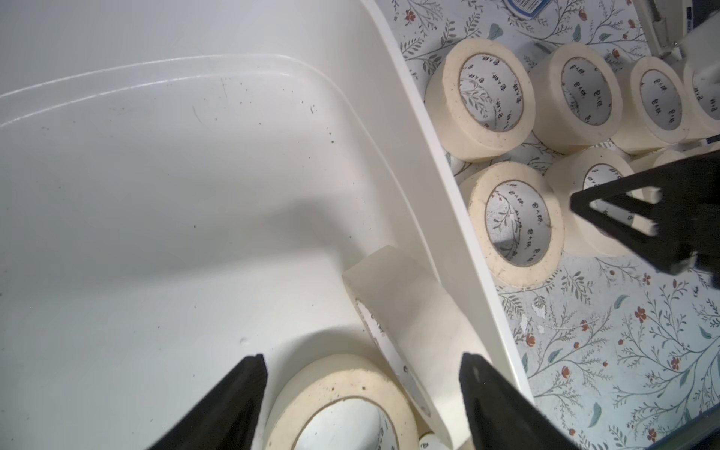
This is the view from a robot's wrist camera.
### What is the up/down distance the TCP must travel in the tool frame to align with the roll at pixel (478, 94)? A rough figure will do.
3 inches up.

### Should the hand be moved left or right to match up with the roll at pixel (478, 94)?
Right.

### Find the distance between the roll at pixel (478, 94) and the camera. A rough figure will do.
12 inches.

